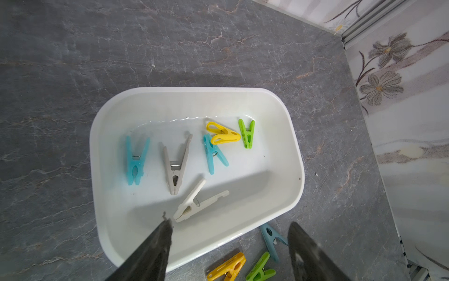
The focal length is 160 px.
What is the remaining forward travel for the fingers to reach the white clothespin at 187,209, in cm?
8.3 cm

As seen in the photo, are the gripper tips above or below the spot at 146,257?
above

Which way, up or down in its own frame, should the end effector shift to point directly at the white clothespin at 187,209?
down

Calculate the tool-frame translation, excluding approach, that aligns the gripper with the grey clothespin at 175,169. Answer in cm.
left: 6.9 cm / down: 3.8 cm

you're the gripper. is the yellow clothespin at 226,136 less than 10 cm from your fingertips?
no

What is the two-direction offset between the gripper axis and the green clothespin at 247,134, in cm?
right: 3.2 cm / down: 2.5 cm

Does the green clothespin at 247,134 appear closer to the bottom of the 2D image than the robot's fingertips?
no

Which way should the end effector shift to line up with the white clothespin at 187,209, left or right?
left

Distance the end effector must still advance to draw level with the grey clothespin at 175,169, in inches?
4.1 in

